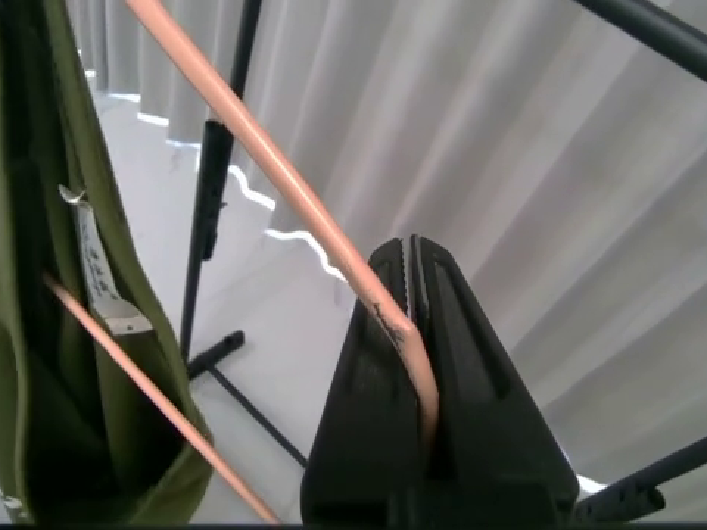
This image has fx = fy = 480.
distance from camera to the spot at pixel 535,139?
Looking through the camera, the spot at pixel 535,139 is about 105 cm away.
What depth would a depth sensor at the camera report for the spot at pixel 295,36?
The spot at pixel 295,36 has a depth from the camera of 130 cm.
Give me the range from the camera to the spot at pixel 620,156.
Seen from the camera, the spot at pixel 620,156 lies at a depth of 95 cm.
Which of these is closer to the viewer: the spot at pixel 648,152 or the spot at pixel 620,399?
Of the spot at pixel 648,152 and the spot at pixel 620,399, the lower depth value goes to the spot at pixel 648,152.
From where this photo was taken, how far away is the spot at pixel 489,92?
The depth of the spot at pixel 489,92 is 106 cm.
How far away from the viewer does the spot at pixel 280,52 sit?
The depth at the spot at pixel 280,52 is 136 cm.
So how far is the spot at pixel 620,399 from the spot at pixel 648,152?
The actual distance between the spot at pixel 620,399 and the spot at pixel 648,152 is close to 64 cm.
